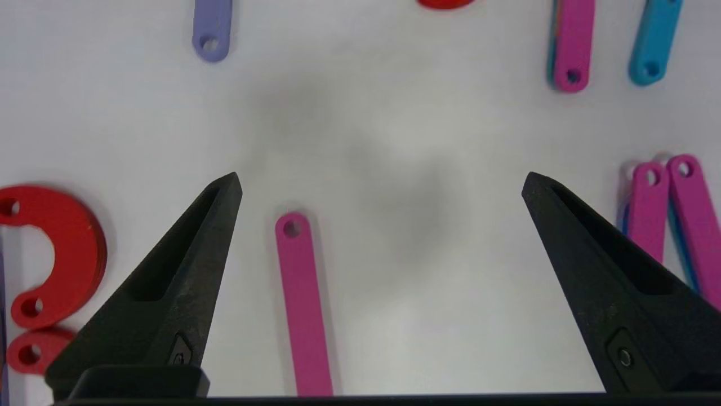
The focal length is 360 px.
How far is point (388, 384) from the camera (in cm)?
19.5
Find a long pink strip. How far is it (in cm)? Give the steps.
Position in the image: (303, 304)
Endpoints: (286, 307), (320, 302)
Apparent size = sqrt((320 - 286)^2 + (307 - 302)^2) = 34 px
Actual size ≈ 1.8 cm
Depth = focal length * actual size / apparent size = 360 * 1.8 / 34 = 19.1 cm
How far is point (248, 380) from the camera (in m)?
0.189
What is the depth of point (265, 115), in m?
0.202
